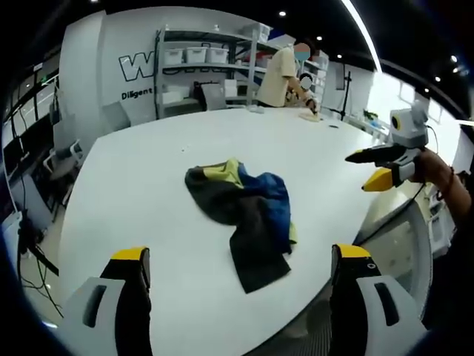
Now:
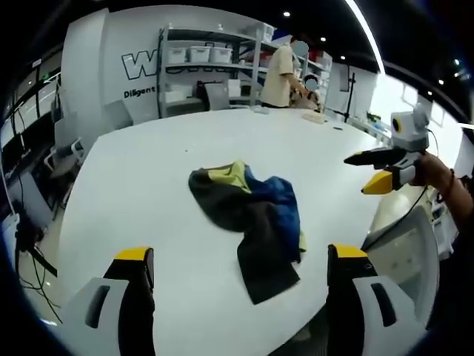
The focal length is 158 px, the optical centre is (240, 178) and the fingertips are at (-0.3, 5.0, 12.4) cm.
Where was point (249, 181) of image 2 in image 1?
[242, 177]
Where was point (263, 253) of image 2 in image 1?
[254, 246]
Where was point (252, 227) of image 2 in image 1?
[243, 220]
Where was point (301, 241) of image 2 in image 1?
[292, 233]
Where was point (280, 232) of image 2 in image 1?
[270, 225]
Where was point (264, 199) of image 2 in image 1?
[255, 194]
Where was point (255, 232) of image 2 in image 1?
[246, 225]
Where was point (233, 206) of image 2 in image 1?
[226, 201]
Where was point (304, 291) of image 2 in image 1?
[294, 282]
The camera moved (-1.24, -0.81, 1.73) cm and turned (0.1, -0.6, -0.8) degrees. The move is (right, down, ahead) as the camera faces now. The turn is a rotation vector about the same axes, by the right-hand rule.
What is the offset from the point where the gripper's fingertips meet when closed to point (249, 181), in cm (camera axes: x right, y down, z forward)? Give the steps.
Same point in image 1: (242, 177)
Lens distortion: small
With the camera's turn undone = (242, 177) rotated by (-0.1, 0.6, 0.8) degrees = (244, 177)
Disparity in x = 244 − 249 = -5 px, too small to triangulate
Depth ≈ 35.1 cm
Right of the camera = (x − centre x) × depth / focal length = (249 − 240) × 35.1 / 158 = 2.0 cm
Down from the camera = (y − centre y) × depth / focal length = (181 − 178) × 35.1 / 158 = 0.7 cm
Offset = (right, down, depth) − fingertips = (2.0, 0.7, 35.1) − (-0.3, 5.0, 12.4) = (2.3, -4.3, 22.7) cm
Would closing now pinch that exact spot? no
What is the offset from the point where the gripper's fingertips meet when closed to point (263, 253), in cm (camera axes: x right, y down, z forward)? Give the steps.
Same point in image 1: (254, 246)
Lens distortion: small
With the camera's turn undone = (254, 246) rotated by (-0.1, 0.6, 0.8) degrees = (255, 247)
Disparity in x = 255 − 263 = -8 px, too small to triangulate
Depth ≈ 22.6 cm
Right of the camera ≈ 3.6 cm
Down from the camera ≈ 11.8 cm
Offset = (right, down, depth) − fingertips = (3.6, 11.8, 22.6) − (-0.3, 5.0, 12.4) = (3.9, 6.8, 10.2) cm
Would closing now pinch that exact spot? no
